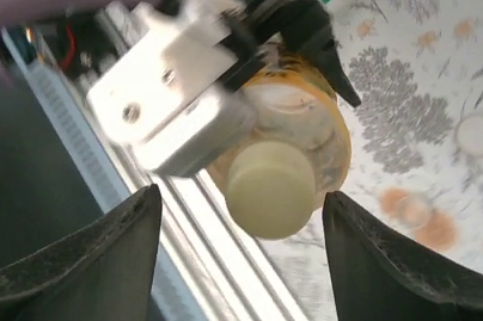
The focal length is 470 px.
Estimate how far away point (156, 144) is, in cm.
16.0
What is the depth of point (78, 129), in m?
0.564
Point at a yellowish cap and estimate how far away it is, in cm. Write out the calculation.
Location: (271, 185)
Opposite edges: (260, 140), (280, 239)
Size in the image = sqrt((280 - 260)^2 + (239 - 140)^2) = 101 px
Actual size: about 3.4 cm
Distance from the camera = focal length * actual size / size in the image = 470 * 3.4 / 101 = 15.8 cm
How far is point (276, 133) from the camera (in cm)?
17.6
